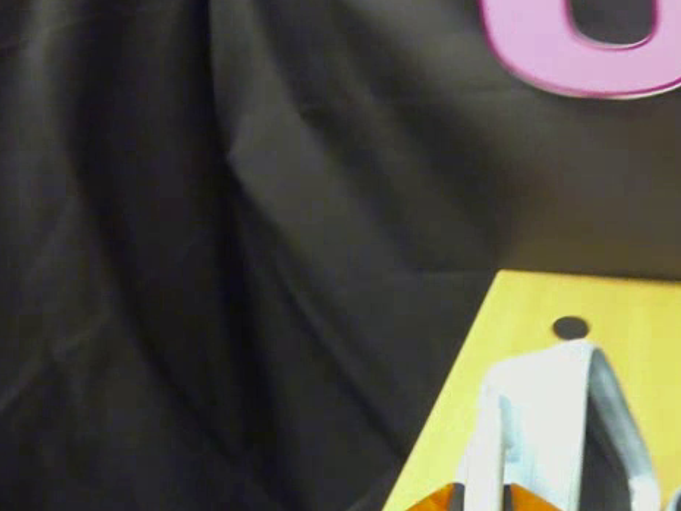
Q: Report the depth value at point (347, 117). In centimeters, please. Just the number.
A: 67.1
Q: Report the depth value at point (361, 397). In centimeters, please. Just the number.
A: 94.9
Q: Report the depth value at point (273, 360). In centimeters, please. Just the number.
A: 81.2
Q: Report the depth value at point (101, 277). In centimeters, please. Just the number.
A: 51.2
Q: Report the depth value at point (590, 94). In centimeters, please. Just the number.
A: 48.1
Q: Report the depth value at point (265, 461). In centimeters, please. Just the number.
A: 73.4
Q: Give me the direct distance from point (196, 305) to point (273, 360). In centimeters, please. Just the number.
A: 22.6
